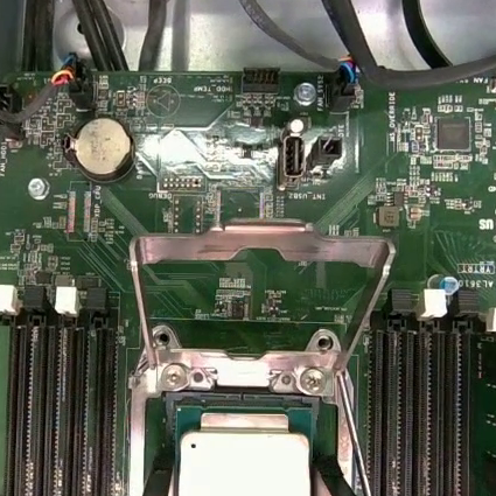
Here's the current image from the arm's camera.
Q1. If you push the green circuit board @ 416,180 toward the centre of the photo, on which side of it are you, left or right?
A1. right

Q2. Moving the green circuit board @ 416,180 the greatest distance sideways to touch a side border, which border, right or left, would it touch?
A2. left

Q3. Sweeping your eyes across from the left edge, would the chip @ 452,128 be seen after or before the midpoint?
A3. after

